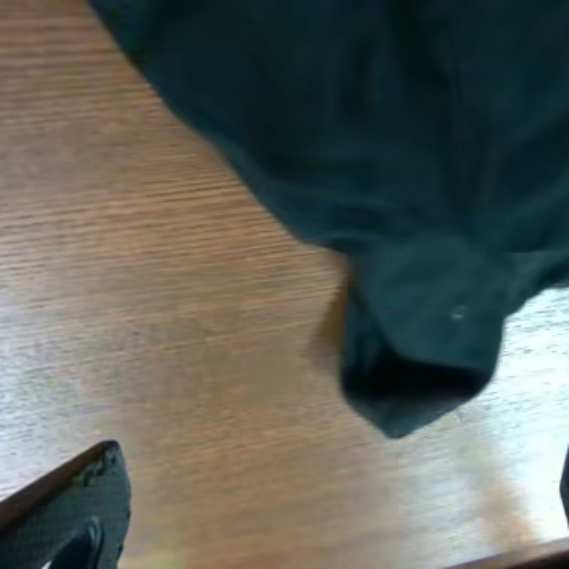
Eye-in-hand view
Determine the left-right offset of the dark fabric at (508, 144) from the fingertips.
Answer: That's 5.3cm right.
